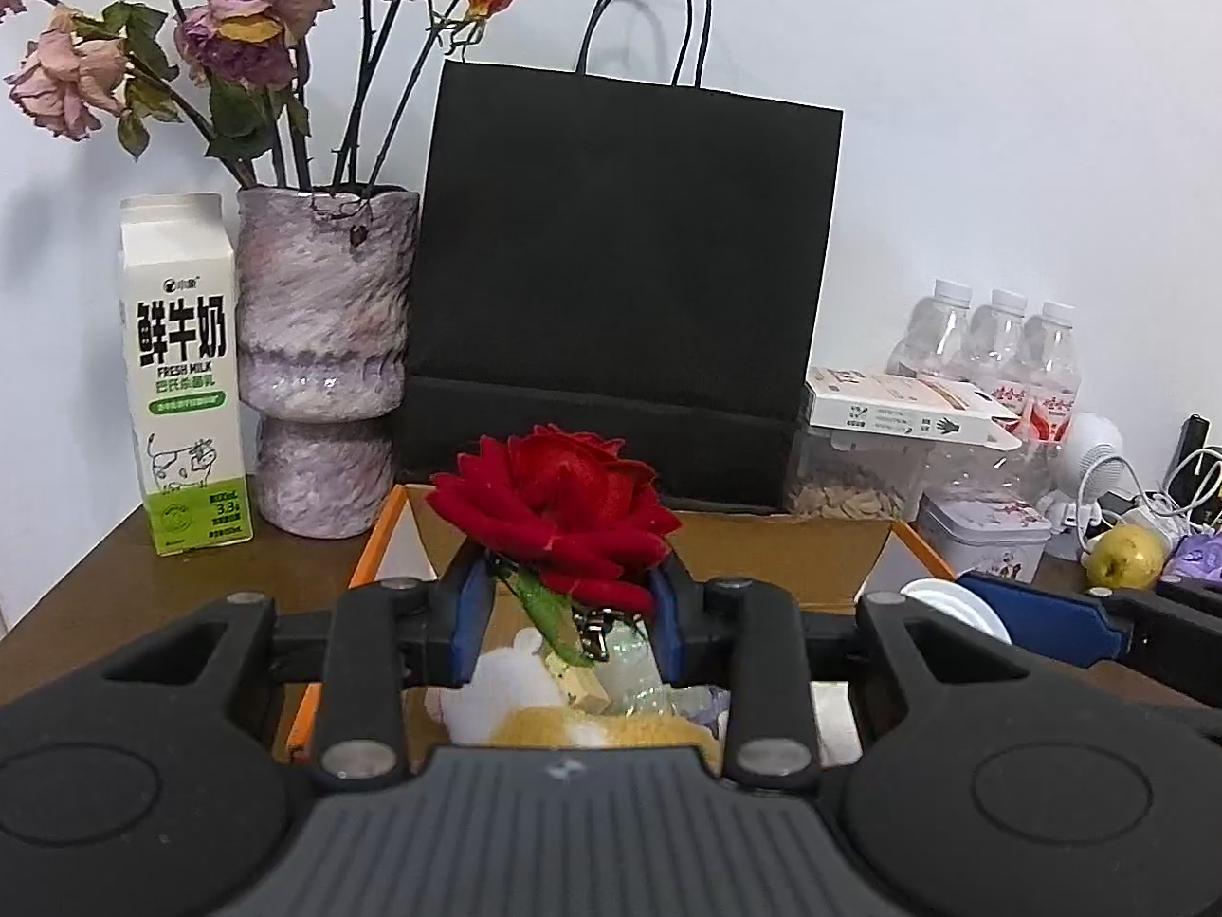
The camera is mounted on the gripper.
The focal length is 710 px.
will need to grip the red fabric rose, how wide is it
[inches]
1.7
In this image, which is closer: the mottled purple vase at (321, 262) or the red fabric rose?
red fabric rose
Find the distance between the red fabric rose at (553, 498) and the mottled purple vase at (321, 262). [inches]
12.8
